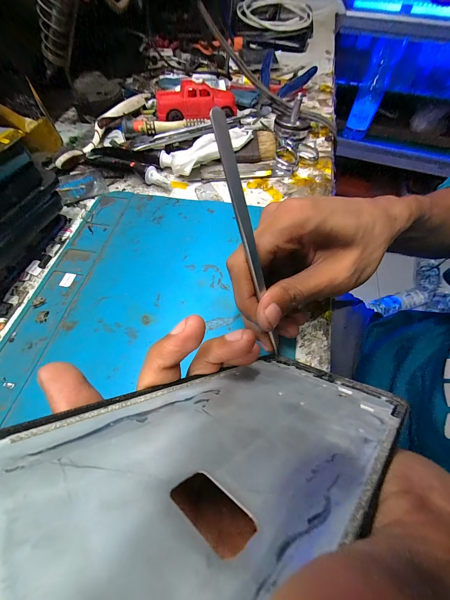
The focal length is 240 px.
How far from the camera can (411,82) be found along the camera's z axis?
952mm

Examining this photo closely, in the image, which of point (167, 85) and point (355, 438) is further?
point (167, 85)

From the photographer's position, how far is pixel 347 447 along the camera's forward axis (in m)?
0.07

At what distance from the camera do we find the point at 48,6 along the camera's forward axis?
22.1 centimetres

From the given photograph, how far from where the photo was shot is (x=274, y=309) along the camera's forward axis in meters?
0.13

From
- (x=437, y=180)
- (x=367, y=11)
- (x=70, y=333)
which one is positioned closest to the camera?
(x=70, y=333)

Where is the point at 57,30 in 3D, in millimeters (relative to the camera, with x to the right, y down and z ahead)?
(-169, -271, 237)

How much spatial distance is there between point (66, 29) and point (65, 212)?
187mm

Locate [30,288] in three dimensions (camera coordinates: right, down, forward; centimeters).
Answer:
(-15.3, -0.9, 18.8)

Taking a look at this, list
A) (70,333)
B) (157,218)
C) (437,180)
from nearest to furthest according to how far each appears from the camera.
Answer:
(70,333)
(157,218)
(437,180)

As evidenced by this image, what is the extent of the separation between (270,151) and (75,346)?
263mm

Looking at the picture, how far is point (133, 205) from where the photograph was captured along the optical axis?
0.23m

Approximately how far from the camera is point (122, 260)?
0.20m

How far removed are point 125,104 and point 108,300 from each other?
0.28 m

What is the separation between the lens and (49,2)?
0.22 meters

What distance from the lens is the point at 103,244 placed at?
20.7 cm

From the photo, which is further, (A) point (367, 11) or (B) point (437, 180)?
(B) point (437, 180)

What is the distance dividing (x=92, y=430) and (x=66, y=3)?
14.45 inches

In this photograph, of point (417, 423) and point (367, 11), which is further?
point (367, 11)

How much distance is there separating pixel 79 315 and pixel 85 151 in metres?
0.20

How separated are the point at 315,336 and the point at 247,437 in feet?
0.36

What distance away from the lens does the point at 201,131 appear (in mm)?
268

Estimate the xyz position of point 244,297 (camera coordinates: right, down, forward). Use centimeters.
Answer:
(1.0, -0.1, 13.1)
